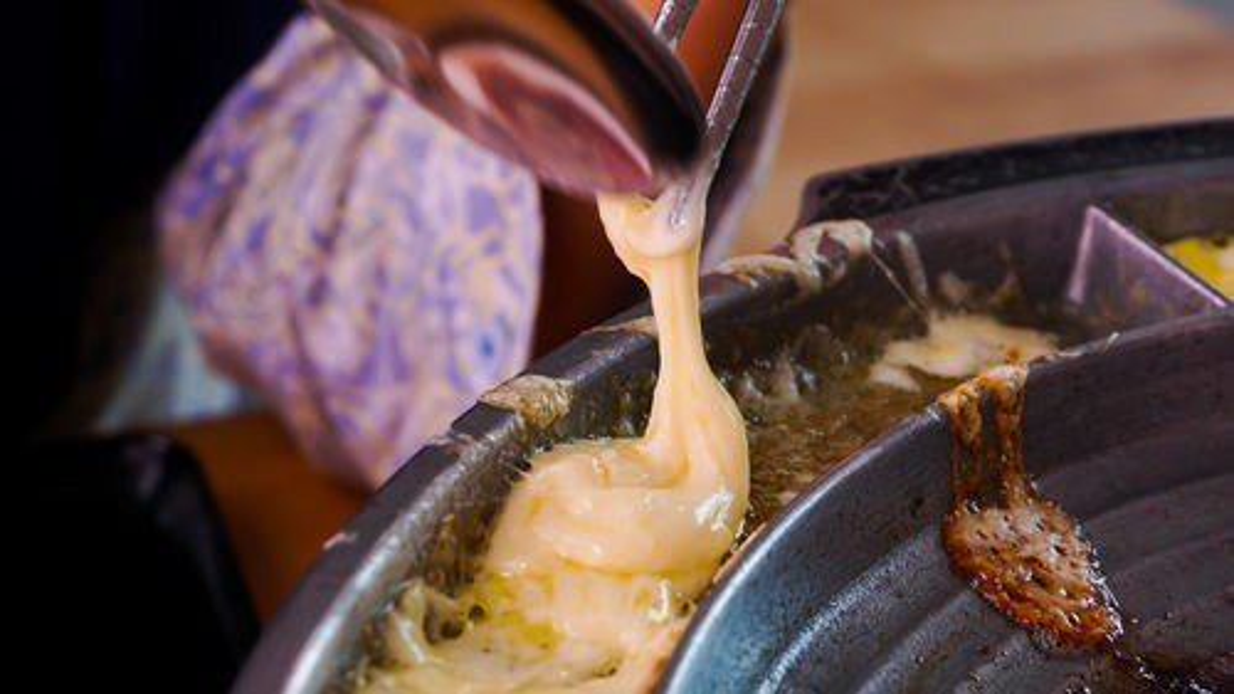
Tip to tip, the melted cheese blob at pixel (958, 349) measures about 0.04 m.
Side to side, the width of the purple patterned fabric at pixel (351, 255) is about 0.12 m.
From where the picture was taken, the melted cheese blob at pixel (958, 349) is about 0.39 m away.
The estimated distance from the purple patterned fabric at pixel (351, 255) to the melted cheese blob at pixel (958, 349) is 0.27 m.
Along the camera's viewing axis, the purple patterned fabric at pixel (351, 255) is 0.61 m out.
